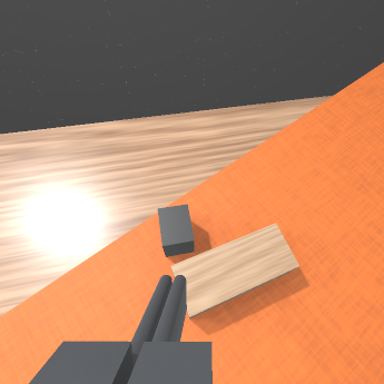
<question>Is the point at 48,12 further away from the camera than the block at 176,231? (Y/N)</question>
<answer>Y</answer>
<question>Is the point at 335,60 more in the foreground than the point at 36,152? (Y/N)</question>
<answer>N</answer>
<question>Camera distance of the point at 220,14? Answer in a sentence.</question>
<answer>The distance between the lens and the point at 220,14 is 49.6 cm.</answer>
<question>depth from camera for the point at 210,270
Answer in a sentence.</question>
<answer>The z-distance from the camera to the point at 210,270 is 18.9 cm.</answer>
<question>the point at 39,355 or the point at 286,162 nearer to camera
Answer in a sentence.</question>
<answer>Between the point at 39,355 and the point at 286,162, the lens is nearest to the point at 39,355.</answer>
<question>Length of the straight line joining the block at 176,231 and the point at 286,162? Answer in a sentence.</question>
<answer>The direct distance between the block at 176,231 and the point at 286,162 works out to 13.3 cm.</answer>
